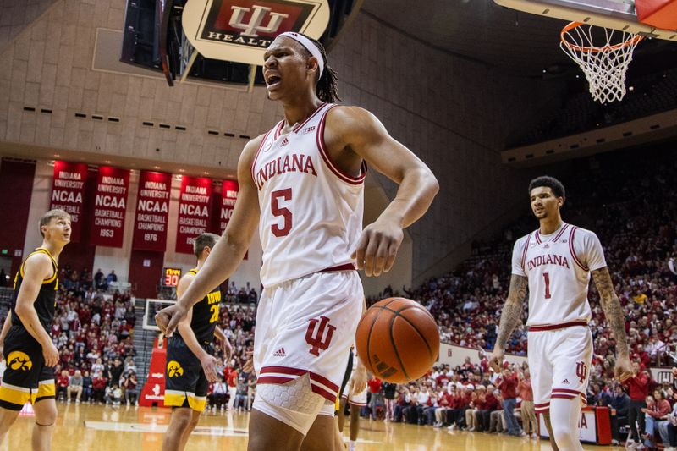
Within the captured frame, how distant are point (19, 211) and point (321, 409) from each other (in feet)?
94.4

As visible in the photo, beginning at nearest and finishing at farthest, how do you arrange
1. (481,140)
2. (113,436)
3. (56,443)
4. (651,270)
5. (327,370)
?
(327,370), (56,443), (113,436), (651,270), (481,140)

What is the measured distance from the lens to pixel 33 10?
75.1 feet

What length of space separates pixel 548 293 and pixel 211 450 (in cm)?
496

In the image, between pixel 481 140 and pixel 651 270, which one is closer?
pixel 651 270

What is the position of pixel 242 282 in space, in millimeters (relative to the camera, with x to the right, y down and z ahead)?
(-4248, 2507, 30594)

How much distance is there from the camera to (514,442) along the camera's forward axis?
41.4 feet

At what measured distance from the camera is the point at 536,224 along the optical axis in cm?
3152

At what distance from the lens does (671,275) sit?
68.3 ft

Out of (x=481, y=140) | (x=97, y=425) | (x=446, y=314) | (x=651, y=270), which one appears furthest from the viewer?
(x=481, y=140)

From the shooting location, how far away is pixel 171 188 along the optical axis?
98.2 ft

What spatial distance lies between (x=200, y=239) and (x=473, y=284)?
2375 centimetres

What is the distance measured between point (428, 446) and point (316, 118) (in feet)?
30.3

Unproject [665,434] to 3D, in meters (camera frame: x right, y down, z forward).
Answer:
(5.32, 3.40, 11.26)

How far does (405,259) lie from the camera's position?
30.7m

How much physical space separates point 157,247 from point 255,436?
90.4ft

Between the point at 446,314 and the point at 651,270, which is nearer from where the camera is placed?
the point at 651,270

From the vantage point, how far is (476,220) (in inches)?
1264

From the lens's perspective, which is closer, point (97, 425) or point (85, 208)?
point (97, 425)

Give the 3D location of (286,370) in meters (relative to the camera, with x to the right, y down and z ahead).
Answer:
(-0.19, 0.53, 2.54)

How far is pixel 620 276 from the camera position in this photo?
2336cm

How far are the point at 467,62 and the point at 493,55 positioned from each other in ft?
3.93

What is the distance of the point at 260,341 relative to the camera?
9.27 feet
